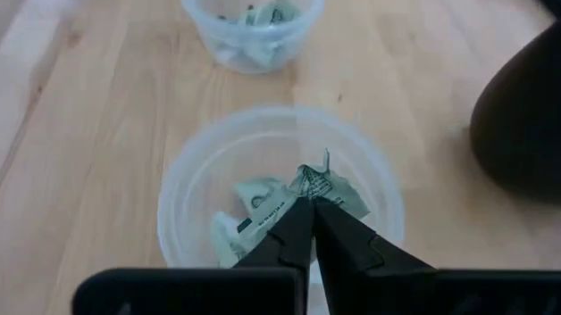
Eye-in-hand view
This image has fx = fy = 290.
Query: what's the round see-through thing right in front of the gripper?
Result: A clear plastic container
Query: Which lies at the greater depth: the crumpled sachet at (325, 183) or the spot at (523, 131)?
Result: The spot at (523, 131)
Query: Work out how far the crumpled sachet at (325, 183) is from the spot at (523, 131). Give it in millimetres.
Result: 126 millimetres
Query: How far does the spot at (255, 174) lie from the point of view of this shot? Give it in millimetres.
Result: 175 millimetres
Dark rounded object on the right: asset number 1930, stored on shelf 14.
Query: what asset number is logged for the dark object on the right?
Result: Its asset number is 1930.
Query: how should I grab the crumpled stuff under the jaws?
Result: Pinch it gently from above
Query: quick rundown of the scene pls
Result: A black gripper is over a clear plastic container holding crumpled pale green packaging, on a light wooden table. A second clear container with similar contents is at the top, and a dark rounded object sits at the right edge.
